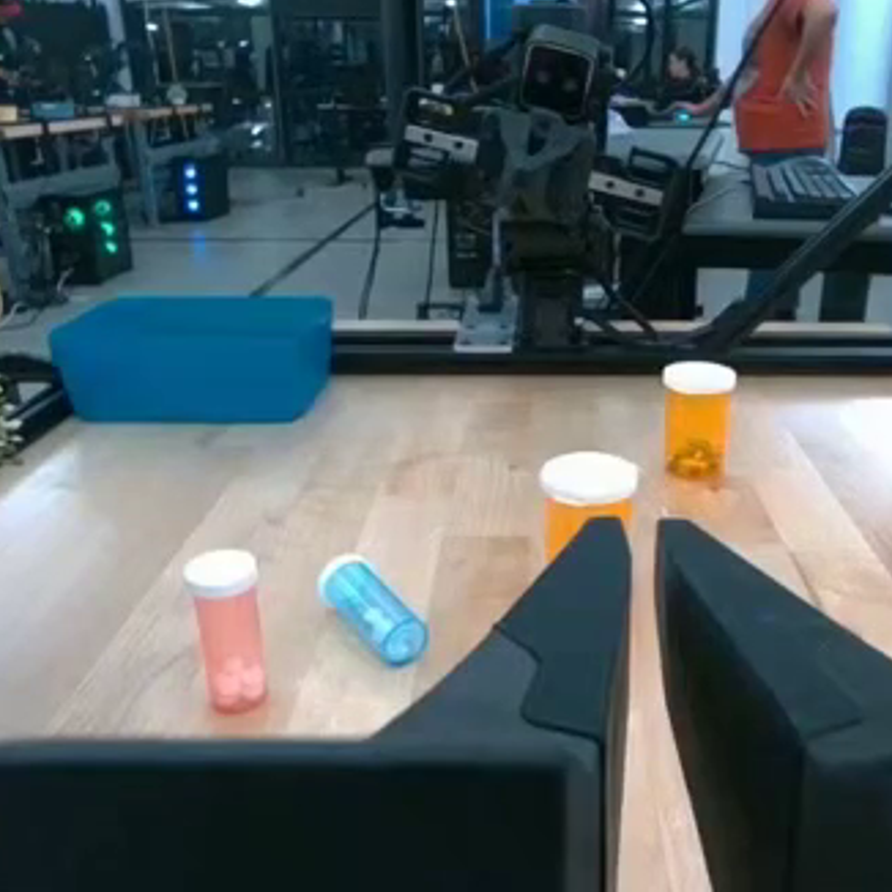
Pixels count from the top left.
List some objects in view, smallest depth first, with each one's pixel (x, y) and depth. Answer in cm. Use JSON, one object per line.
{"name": "pink pill bottle", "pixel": [223, 584], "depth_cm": 33.3}
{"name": "blue pill bottle", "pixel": [348, 586], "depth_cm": 40.7}
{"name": "blue plastic bin", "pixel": [124, 359], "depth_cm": 62.5}
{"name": "black keyboard", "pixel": [794, 187], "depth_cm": 120.5}
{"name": "computer monitor", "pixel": [67, 47], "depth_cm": 402.2}
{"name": "black computer tower", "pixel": [88, 236], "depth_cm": 409.3}
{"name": "black computer tower", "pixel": [198, 190], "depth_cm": 433.2}

